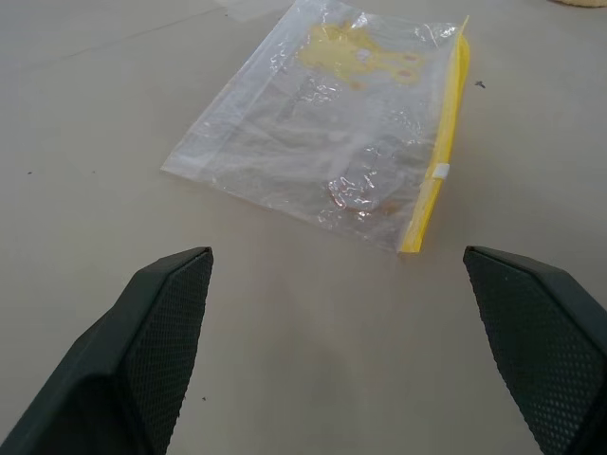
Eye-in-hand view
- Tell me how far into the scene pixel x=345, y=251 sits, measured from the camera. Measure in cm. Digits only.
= 18
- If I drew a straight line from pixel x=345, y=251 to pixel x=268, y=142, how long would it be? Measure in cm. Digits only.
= 8
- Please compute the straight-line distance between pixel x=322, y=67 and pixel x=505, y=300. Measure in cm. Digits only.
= 22
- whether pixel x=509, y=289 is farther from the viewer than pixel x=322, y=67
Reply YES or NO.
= NO.
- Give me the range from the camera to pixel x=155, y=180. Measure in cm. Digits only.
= 20
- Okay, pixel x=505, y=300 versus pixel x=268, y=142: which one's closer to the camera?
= pixel x=505, y=300
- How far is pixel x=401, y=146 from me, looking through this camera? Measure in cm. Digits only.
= 22
